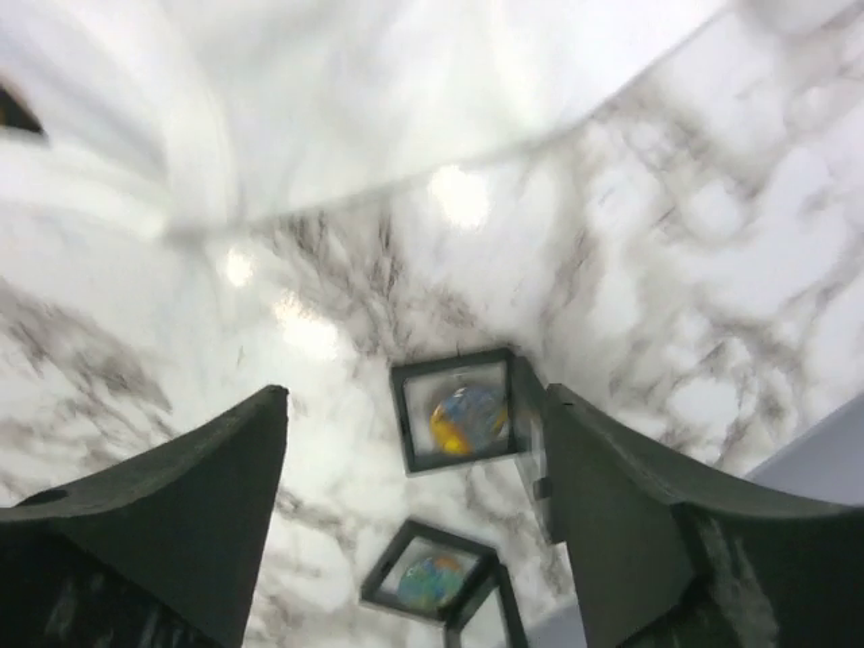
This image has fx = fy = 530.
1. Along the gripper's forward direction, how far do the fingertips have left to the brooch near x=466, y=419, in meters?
That'd be 0.076 m.
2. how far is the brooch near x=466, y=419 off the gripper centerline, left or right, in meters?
It's 0.024 m right.
